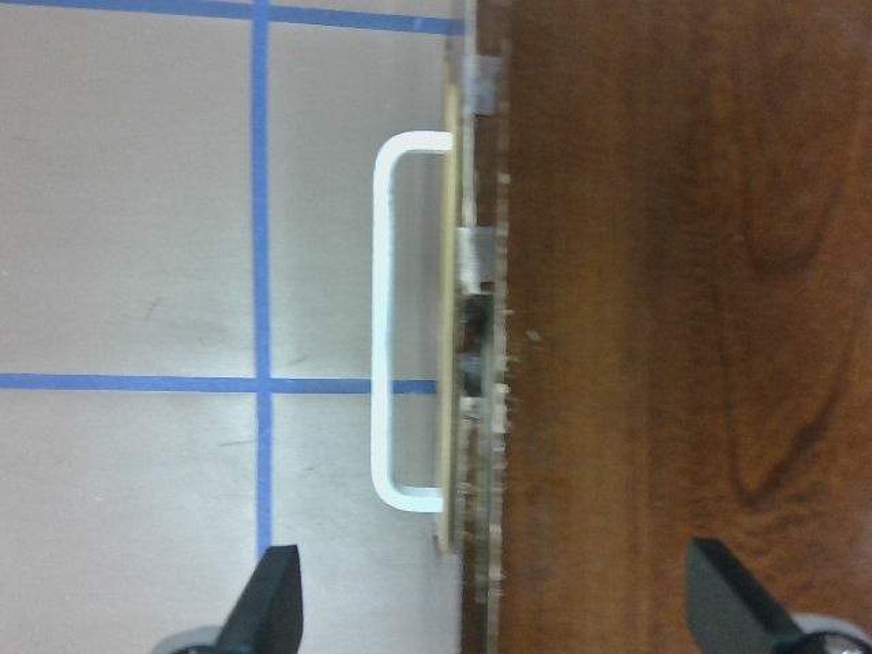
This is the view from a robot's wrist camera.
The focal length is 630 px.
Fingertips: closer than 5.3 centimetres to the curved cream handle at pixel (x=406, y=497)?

no

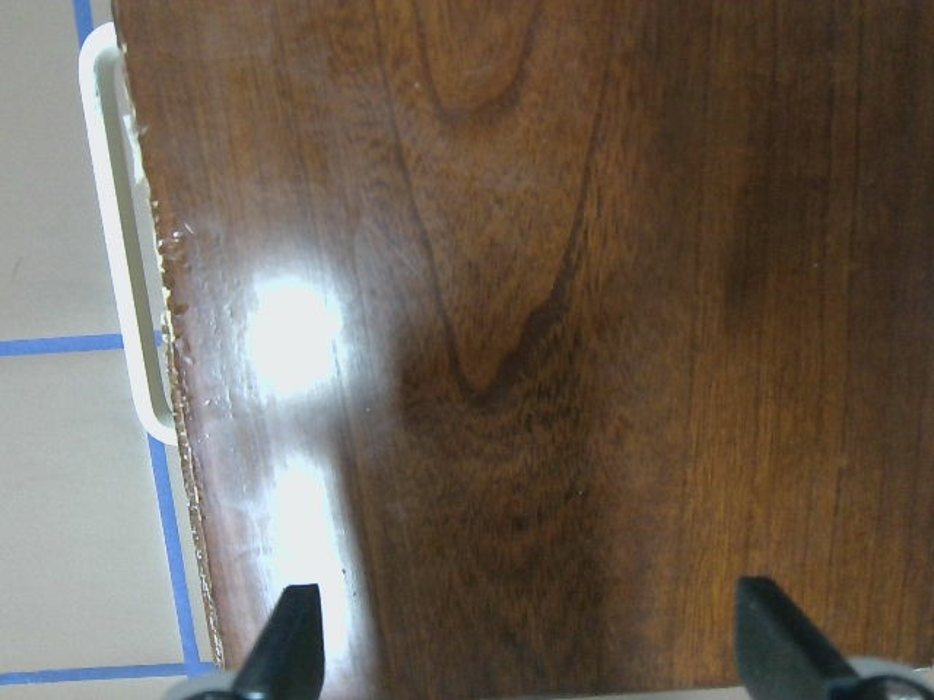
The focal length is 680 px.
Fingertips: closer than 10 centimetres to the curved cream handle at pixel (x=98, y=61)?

no

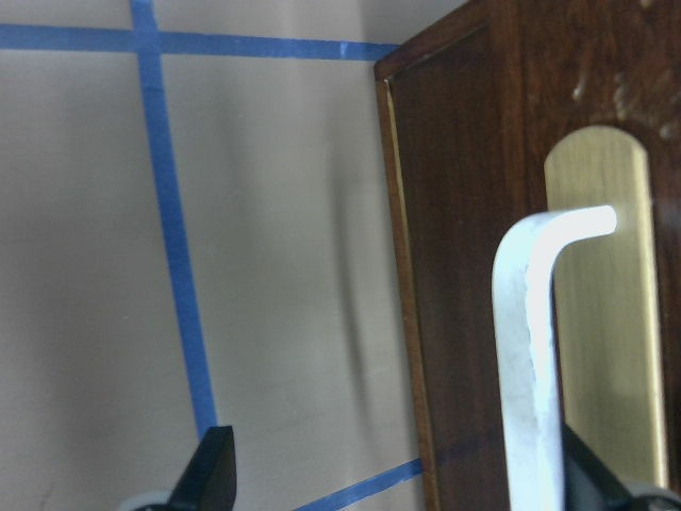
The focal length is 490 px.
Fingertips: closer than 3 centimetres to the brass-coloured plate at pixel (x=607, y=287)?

no

